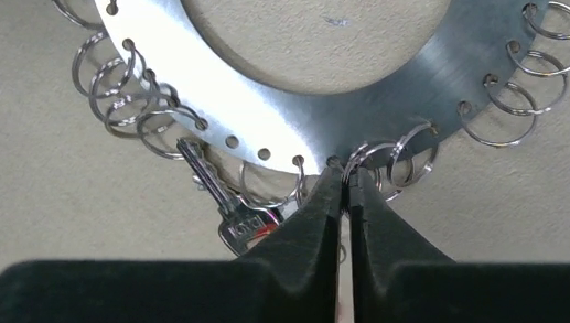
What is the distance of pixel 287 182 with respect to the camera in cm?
16.8

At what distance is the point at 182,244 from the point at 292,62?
3.24 inches

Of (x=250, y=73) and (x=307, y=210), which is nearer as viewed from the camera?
(x=307, y=210)

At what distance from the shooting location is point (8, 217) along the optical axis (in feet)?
0.659

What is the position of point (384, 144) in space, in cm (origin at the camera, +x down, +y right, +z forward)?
(-0.5, 3.3, 15.3)

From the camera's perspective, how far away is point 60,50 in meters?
0.169

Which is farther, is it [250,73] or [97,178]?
[97,178]

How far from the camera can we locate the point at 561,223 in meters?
0.153

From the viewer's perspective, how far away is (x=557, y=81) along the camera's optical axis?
136mm

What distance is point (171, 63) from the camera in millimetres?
161

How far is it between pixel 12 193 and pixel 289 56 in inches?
4.75

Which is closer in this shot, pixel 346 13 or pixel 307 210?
pixel 307 210

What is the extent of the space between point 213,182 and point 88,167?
4.8cm

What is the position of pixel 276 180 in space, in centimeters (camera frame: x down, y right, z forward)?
(0.6, -0.2, 16.9)

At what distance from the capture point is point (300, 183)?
0.544 feet

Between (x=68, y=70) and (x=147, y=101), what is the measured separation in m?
0.029

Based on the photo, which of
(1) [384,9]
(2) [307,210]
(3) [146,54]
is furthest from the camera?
(3) [146,54]

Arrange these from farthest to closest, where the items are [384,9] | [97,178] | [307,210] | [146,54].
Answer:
1. [97,178]
2. [146,54]
3. [384,9]
4. [307,210]

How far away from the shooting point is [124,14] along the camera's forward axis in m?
0.158

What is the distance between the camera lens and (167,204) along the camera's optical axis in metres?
0.183

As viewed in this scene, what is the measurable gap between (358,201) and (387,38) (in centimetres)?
5.8

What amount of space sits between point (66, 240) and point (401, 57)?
5.73 inches

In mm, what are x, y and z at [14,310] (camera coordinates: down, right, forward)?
(10, -18, 35)
